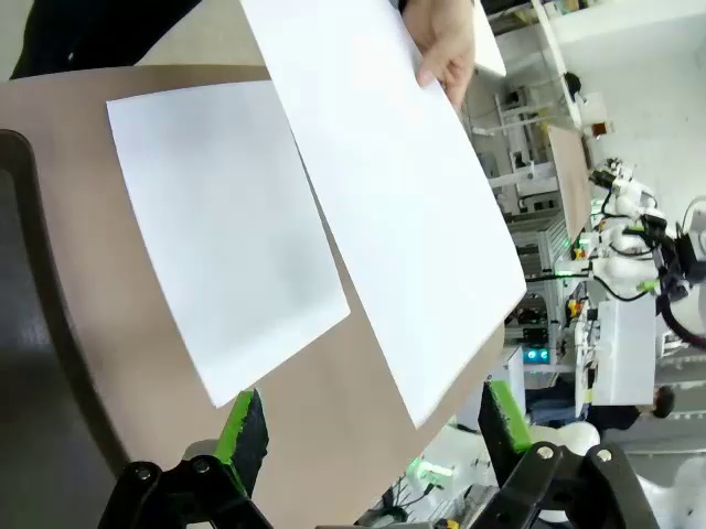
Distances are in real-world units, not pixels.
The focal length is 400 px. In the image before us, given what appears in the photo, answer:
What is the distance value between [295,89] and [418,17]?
16.7 cm

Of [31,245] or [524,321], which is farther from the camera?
[524,321]

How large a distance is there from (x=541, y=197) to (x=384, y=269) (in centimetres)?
401.3

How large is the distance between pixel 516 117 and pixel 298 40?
4195mm

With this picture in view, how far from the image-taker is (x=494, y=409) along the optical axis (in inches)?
4.54

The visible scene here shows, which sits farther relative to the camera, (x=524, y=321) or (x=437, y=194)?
(x=524, y=321)

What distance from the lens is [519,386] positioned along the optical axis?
216.3 centimetres

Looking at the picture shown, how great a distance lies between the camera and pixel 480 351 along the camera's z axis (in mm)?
783

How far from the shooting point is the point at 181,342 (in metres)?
0.331

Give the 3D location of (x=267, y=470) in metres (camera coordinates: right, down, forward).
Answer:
(-0.087, 0.218, 0.384)

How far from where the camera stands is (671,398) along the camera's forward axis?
6.521 feet

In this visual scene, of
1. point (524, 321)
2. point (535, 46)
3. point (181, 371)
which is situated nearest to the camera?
point (181, 371)

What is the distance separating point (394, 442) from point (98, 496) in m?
0.415

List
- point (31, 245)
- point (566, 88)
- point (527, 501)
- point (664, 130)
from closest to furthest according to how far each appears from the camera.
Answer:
point (527, 501)
point (31, 245)
point (566, 88)
point (664, 130)

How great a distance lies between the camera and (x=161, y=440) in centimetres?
30.4

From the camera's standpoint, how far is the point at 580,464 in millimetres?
87

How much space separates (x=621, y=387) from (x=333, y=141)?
7.599 ft

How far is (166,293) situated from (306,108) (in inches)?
7.92

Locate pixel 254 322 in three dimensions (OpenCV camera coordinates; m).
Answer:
(-0.095, 0.056, 0.392)

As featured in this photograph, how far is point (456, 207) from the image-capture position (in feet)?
1.001

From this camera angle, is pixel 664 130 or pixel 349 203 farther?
pixel 664 130

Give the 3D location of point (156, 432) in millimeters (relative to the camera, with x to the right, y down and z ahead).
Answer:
(-169, 145, 301)

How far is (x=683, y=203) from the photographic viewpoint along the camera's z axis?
3.693 metres
